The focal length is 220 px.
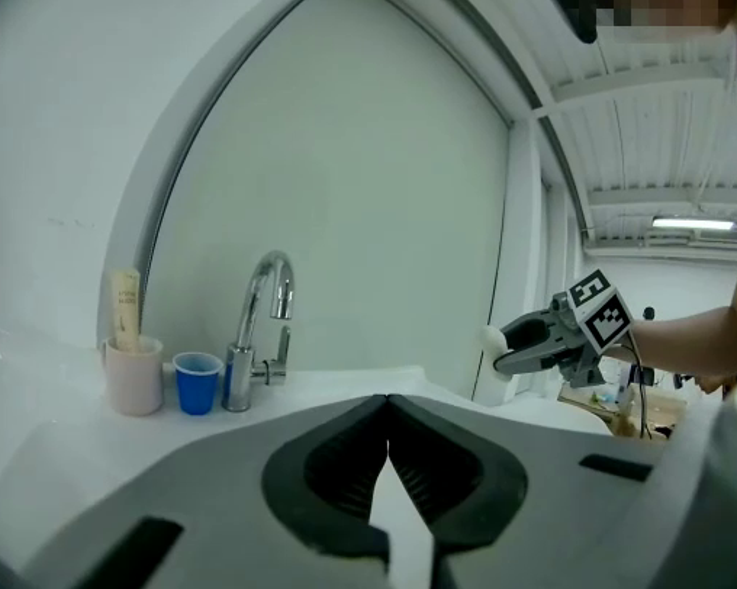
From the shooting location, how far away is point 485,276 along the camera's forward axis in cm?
107.5

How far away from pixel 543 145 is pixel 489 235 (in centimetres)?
121.6

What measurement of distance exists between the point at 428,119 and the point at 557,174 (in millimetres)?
1790

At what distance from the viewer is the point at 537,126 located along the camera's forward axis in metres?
1.15

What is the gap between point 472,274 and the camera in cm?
99.7

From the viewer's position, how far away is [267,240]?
48.6cm

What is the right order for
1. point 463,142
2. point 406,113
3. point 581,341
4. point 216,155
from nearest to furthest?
point 581,341 < point 216,155 < point 406,113 < point 463,142

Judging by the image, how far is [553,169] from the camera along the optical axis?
4.791 feet

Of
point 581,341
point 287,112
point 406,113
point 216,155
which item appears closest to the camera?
point 581,341

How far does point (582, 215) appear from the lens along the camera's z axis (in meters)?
2.05

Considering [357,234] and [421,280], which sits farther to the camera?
[421,280]

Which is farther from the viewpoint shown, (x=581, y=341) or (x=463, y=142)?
(x=463, y=142)

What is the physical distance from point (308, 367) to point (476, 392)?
1.10 meters

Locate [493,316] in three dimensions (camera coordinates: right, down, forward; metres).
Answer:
(0.749, 0.139, 1.186)

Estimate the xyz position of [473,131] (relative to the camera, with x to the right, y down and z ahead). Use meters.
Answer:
(0.564, -0.900, 0.947)

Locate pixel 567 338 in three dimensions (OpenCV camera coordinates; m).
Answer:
(0.247, 0.057, 0.209)

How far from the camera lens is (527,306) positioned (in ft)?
3.62

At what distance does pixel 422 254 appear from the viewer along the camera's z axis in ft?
2.55

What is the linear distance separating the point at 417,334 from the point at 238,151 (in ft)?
2.57

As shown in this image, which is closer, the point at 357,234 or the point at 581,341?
the point at 581,341

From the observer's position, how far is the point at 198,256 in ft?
1.33

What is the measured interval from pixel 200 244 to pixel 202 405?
0.33 meters

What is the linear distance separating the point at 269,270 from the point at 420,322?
0.62 metres
